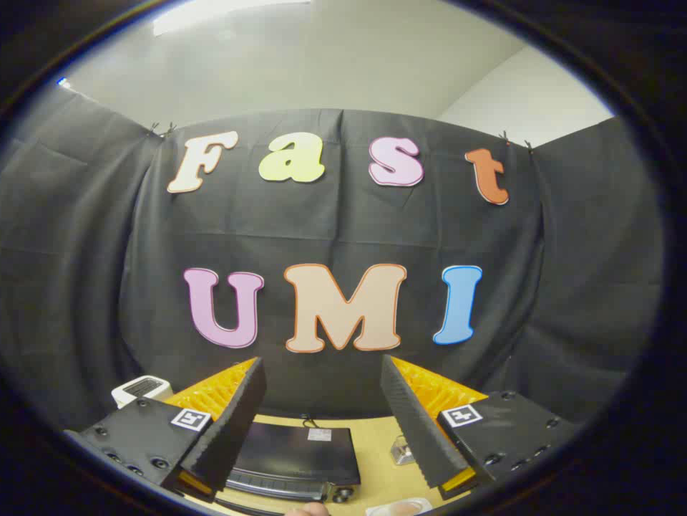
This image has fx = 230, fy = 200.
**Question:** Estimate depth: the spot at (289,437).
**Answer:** It's roughly 35 centimetres from the lens.

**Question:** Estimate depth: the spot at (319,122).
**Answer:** It's roughly 73 centimetres from the lens.

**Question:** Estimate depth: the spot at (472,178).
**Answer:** It's roughly 72 centimetres from the lens.

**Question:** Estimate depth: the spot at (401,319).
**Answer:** It's roughly 66 centimetres from the lens.

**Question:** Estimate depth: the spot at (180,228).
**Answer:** It's roughly 67 centimetres from the lens.

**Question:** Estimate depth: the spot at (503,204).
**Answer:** It's roughly 71 centimetres from the lens.

